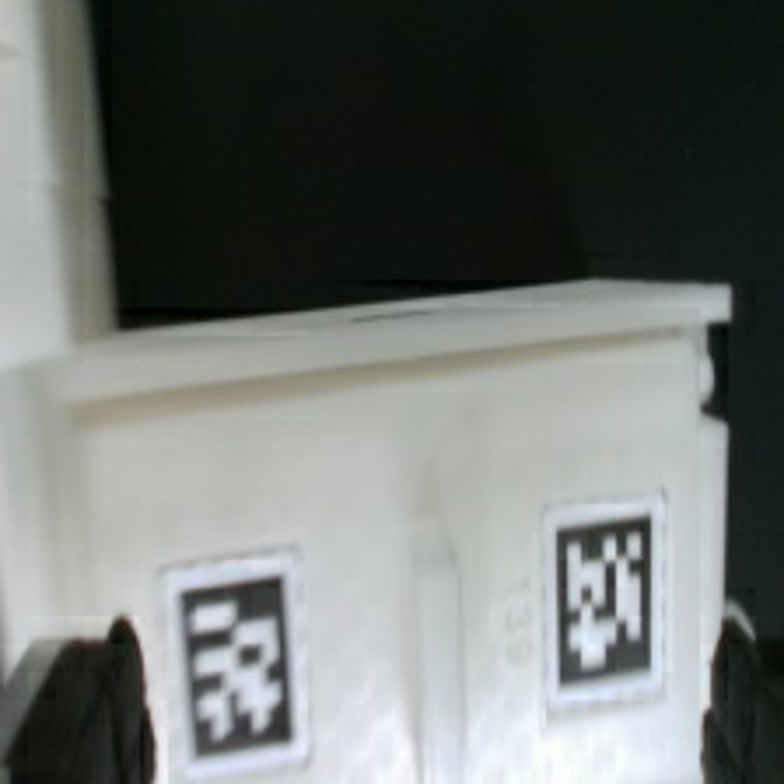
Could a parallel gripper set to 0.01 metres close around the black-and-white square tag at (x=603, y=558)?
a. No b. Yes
a. No

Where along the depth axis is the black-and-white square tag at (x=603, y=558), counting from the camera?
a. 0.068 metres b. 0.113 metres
b. 0.113 metres

